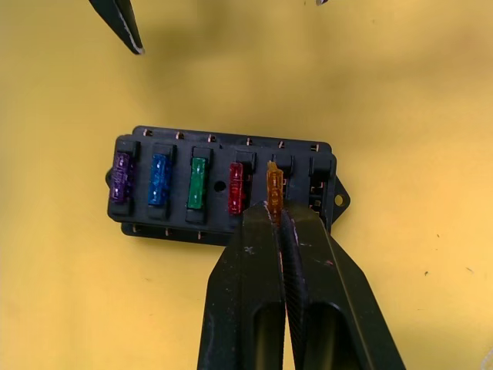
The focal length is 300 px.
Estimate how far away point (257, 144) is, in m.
0.14
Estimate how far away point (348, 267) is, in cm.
6.7
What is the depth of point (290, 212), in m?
0.08
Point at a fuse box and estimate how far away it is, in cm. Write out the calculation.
Location: (182, 185)
Edges: (223, 244), (233, 134)
Size in the image = √((233 - 223)² + (244 - 134)²) = 110 px
True size ≈ 5.1 cm
Depth = focal length · true size / size in the image = 300 · 5.1 / 110 = 13.9 cm
